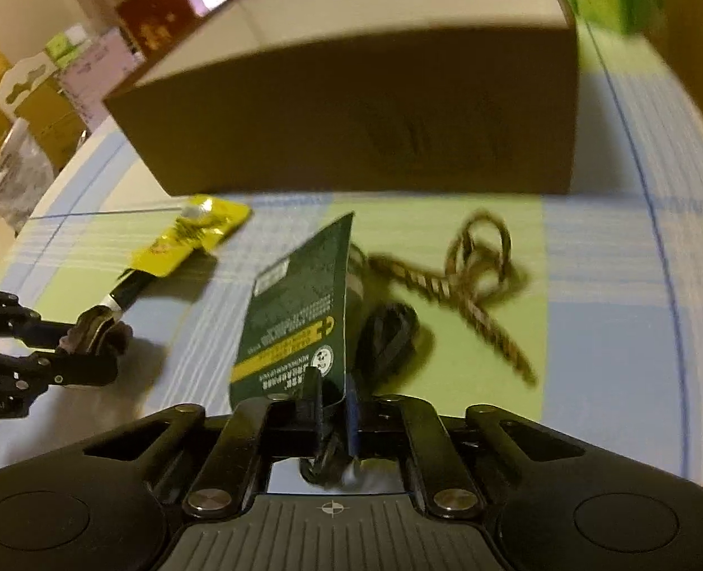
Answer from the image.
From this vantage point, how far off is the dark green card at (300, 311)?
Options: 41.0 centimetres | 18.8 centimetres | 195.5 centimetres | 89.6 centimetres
18.8 centimetres
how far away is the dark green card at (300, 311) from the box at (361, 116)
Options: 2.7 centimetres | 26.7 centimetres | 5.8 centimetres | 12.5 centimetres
12.5 centimetres
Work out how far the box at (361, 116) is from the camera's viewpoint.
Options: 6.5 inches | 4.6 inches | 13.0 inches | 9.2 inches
9.2 inches
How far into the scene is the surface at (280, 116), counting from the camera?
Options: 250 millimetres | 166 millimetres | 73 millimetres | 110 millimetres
250 millimetres
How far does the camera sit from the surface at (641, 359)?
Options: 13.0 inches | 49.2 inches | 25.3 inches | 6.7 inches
6.7 inches
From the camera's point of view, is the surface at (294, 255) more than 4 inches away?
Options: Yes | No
Yes
